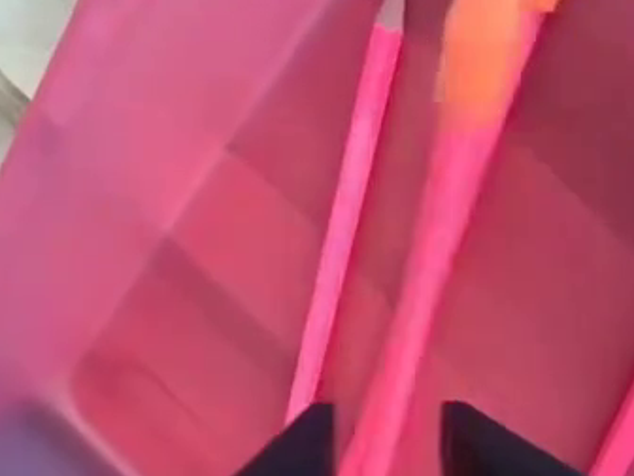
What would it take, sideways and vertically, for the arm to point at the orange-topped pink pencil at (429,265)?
Translate 1.3 centimeters right and 1.4 centimeters up.
